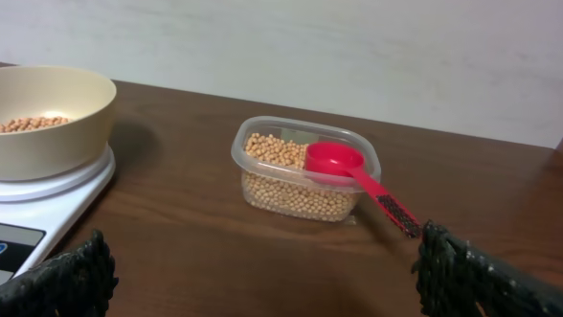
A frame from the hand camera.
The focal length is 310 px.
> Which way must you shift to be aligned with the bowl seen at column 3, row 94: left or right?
Easy: left.
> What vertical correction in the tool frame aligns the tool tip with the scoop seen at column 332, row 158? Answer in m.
It's 0.085 meters down in the gripper's frame.
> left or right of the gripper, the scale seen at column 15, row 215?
That's left.
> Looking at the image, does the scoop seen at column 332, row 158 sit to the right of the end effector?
yes
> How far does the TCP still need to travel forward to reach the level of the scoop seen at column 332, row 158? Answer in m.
The scoop seen at column 332, row 158: 0.249 meters.
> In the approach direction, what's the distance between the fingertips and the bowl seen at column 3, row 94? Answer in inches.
Approximately 10.6 inches.
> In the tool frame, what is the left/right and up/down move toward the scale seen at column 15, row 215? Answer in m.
Move 0.220 meters left and 0.098 meters down.
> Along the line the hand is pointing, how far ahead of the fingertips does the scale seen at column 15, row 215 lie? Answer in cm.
15.5 centimeters along the approach axis.
